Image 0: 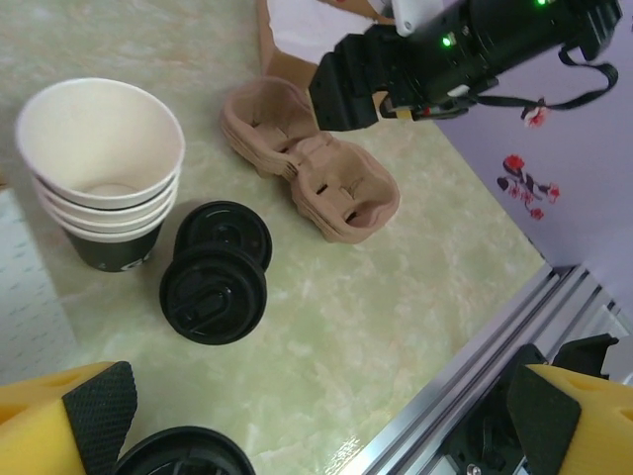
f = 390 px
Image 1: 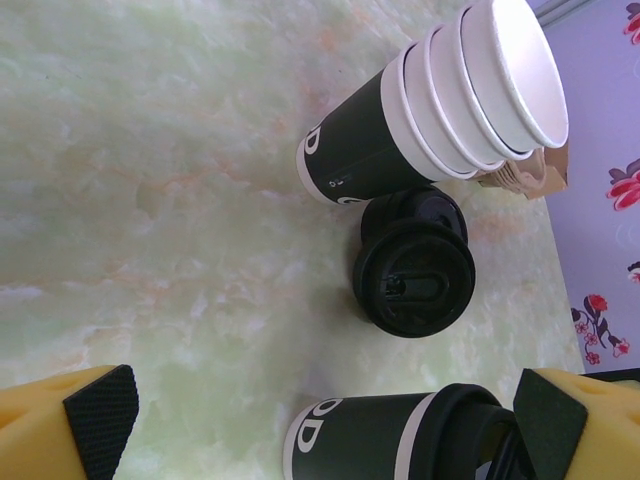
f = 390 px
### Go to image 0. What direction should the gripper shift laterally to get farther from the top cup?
right

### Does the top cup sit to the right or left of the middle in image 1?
right

